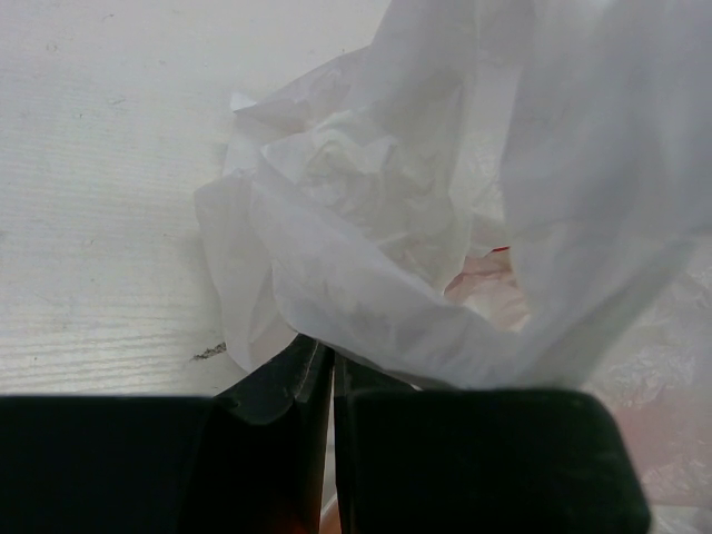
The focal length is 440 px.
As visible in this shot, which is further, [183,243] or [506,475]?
[183,243]

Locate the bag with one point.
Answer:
[379, 221]

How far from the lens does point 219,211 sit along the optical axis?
23.7cm

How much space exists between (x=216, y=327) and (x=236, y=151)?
4.17 inches

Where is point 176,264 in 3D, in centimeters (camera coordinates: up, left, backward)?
(0.5, 9.3, -23.1)

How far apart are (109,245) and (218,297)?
0.060 m

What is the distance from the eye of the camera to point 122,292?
0.216 m

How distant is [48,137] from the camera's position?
0.223 meters

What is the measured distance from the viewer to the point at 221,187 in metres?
0.241

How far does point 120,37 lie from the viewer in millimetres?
256

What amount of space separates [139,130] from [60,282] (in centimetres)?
9.5

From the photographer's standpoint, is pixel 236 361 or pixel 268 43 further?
pixel 268 43

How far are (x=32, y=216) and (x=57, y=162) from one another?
3.2 centimetres

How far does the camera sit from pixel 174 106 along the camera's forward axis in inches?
10.14

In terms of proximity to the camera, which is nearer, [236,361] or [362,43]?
[236,361]

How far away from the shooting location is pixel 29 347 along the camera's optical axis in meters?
0.193

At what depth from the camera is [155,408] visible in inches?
1.33

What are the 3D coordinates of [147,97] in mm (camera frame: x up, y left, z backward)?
(103, 119, -252)
